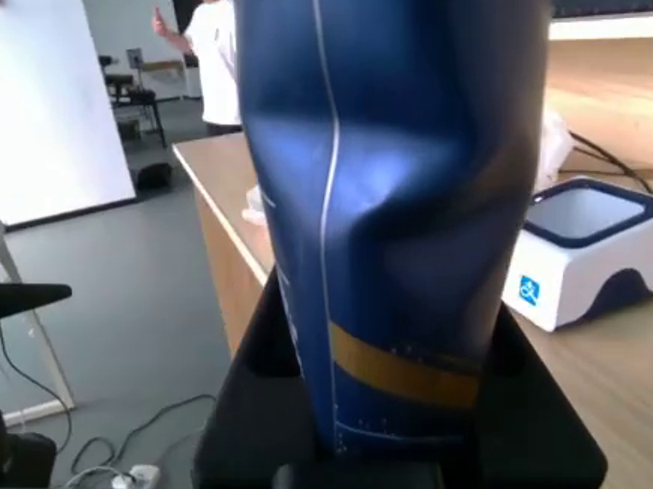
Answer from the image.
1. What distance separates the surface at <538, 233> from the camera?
about 324 mm
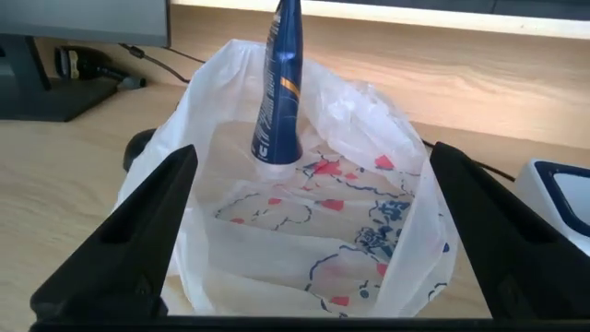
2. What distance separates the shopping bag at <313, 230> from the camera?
about 273 mm
